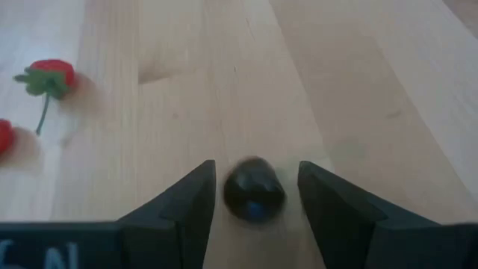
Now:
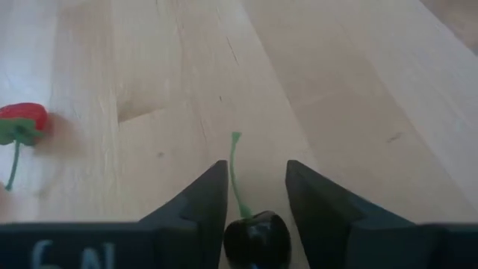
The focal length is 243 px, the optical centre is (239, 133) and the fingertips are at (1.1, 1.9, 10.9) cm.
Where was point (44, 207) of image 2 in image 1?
[66, 155]
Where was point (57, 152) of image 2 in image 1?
[80, 106]
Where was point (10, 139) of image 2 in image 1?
[41, 90]
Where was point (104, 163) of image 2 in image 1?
[123, 120]
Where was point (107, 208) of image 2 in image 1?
[122, 162]
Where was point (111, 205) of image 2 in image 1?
[127, 160]
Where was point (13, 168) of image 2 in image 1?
[42, 117]
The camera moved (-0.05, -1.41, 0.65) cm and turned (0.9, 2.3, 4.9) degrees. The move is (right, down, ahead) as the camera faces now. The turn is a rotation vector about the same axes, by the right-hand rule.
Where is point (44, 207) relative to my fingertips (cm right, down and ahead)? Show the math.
In image 1: (66, 155)
Lens distortion: small
Without the rotation = (66, 155) rotated by (-0.9, -2.3, -4.9) degrees = (53, 175)
Shift in y = 175 − 207 = -32 px
Pixels from centre = 175 − 133 = 42 px
Depth = (focal length × move down − pixels from centre × move ahead) / shift = (243 × (-1.41) − 42 × 0.65) / (-32) = (-342.63 − 27.3) / (-32) = -369.93 / (-32) = 11.6 cm
Right of the camera = (x − centre x) × depth / focal length = (44 − 239) × 11.6 / 243 = -9.3 cm
Down from the camera = (y − centre y) × depth / focal length = (207 − 133) × 11.6 / 243 = 3.5 cm
Offset = (right, down, depth) − fingertips = (-9.3, 3.5, 11.6) − (1.1, 1.9, 10.9) = (-10.4, 1.6, 0.7) cm
Is that point where the fingertips would close? no
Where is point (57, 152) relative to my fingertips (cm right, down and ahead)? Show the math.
In image 1: (80, 106)
Lens distortion: small
Without the rotation = (80, 106) rotated by (-0.9, -2.3, -4.9) degrees = (64, 124)
Shift in y = 124 − 152 = -28 px
Pixels from centre = 124 − 133 = -9 px
Depth = (focal length × move down − pixels from centre × move ahead) / shift = (243 × (-1.41) − (-9) × 0.65) / (-28) = (-342.63 − (-5.85)) / (-28) = -336.78 / (-28) = 12.0 cm
Right of the camera = (x − centre x) × depth / focal length = (57 − 239) × 12.0 / 243 = -9.0 cm
Down from the camera = (y − centre y) × depth / focal length = (152 − 133) × 12.0 / 243 = 0.9 cm
Offset = (right, down, depth) − fingertips = (-9.0, 0.9, 12.0) − (1.1, 1.9, 10.9) = (-10.1, -1.0, 1.1) cm
Is that point where the fingertips would close? no
